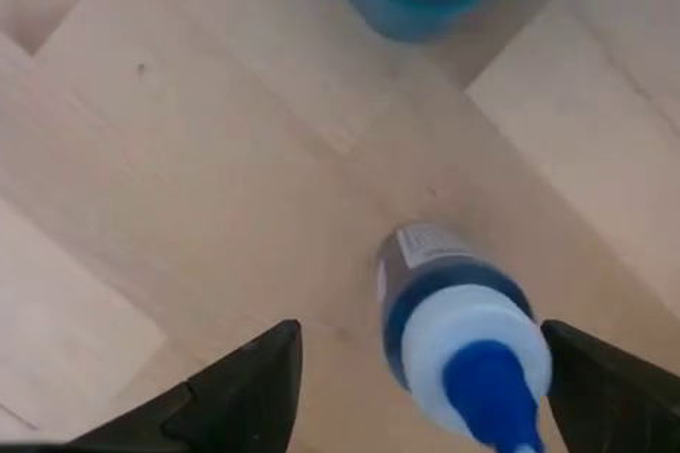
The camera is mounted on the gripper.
<question>For the blue-capped bottle at pixel <457, 338>, give the up-or-down offset from the gripper's boresight in the wrist image.</question>
<answer>Up 1.4 centimeters.</answer>
<question>What lateral offset do the fingertips have to make up to be aligned with the blue-capped bottle at pixel <457, 338>?</question>
<answer>Right 0.2 centimeters.</answer>
